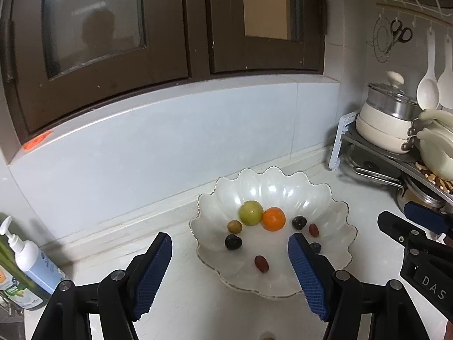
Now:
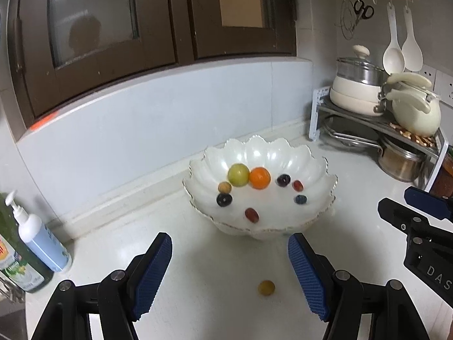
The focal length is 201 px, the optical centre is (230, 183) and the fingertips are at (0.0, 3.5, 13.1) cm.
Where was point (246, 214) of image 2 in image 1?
[255, 262]
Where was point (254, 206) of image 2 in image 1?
[265, 252]
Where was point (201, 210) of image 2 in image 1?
[208, 261]
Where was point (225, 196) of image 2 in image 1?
[235, 238]
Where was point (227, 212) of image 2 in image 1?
[235, 258]
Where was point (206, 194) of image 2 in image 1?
[215, 236]
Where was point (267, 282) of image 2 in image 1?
out of view
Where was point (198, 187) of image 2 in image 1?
[205, 228]
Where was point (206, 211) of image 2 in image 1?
[212, 263]
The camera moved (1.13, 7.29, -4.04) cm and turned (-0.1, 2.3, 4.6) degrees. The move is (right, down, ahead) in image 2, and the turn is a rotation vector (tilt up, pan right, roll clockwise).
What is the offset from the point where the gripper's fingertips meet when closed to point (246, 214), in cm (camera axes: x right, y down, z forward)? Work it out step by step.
Match in image 1: (255, 262)
Lens distortion: too large to triangulate
Depth by eye ≈ 35.4 cm
Right of the camera = (x - centre x) × depth / focal length = (246 - 230) × 35.4 / 201 = 2.8 cm
Down from the camera = (y - centre y) × depth / focal length = (214 - 183) × 35.4 / 201 = 5.5 cm
Offset = (right, down, depth) - fingertips = (2.8, 5.5, 35.4) - (0.0, 3.5, 13.1) = (2.8, 2.0, 22.3) cm
Between the fingers? no
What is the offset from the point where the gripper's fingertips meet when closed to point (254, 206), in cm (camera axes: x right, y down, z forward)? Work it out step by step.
Match in image 1: (265, 252)
Lens distortion: too large to triangulate
Depth by eye ≈ 38.5 cm
Right of the camera = (x - centre x) × depth / focal length = (254 - 230) × 38.5 / 201 = 4.6 cm
Down from the camera = (y - centre y) × depth / focal length = (206 - 183) × 38.5 / 201 = 4.4 cm
Offset = (right, down, depth) - fingertips = (4.6, 4.4, 38.5) - (0.0, 3.5, 13.1) = (4.6, 0.9, 25.4) cm
Between the fingers? no
